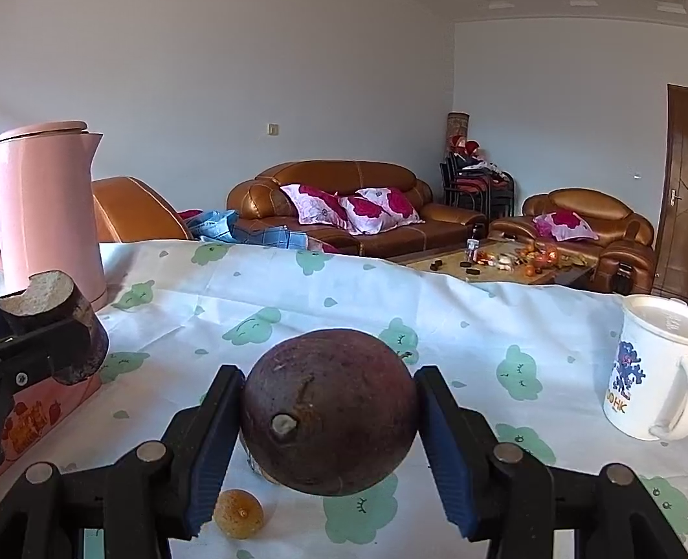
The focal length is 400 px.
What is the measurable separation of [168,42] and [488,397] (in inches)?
110.26

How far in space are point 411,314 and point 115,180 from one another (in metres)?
1.455

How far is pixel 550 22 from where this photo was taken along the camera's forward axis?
10.660 feet

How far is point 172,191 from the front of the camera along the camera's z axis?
246.7 cm

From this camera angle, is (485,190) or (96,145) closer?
(96,145)

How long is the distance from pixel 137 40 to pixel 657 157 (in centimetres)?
450.0

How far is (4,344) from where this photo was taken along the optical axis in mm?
101

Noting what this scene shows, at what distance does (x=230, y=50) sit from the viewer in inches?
96.76

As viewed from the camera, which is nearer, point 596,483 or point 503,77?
point 596,483

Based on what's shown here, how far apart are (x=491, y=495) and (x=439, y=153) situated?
15.280 feet

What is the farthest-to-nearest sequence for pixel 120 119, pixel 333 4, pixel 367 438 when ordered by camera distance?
pixel 333 4 → pixel 120 119 → pixel 367 438

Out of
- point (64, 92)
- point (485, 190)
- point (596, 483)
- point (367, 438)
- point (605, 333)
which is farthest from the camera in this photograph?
point (485, 190)

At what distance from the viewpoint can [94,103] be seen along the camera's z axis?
75.86 inches

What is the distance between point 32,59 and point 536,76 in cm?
452.4

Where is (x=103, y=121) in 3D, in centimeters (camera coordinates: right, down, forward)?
(-149.1, -98.3, 201.0)

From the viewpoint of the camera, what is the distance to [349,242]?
238.1 cm

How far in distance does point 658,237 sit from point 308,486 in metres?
4.272

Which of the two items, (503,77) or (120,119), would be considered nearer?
(120,119)

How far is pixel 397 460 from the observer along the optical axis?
0.097 metres

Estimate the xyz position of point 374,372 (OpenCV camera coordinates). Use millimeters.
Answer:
(8, 23, 98)

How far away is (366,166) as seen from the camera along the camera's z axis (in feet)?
10.914

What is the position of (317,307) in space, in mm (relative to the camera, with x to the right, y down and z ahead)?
(-28, 30, 418)

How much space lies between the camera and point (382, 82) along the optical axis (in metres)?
3.538
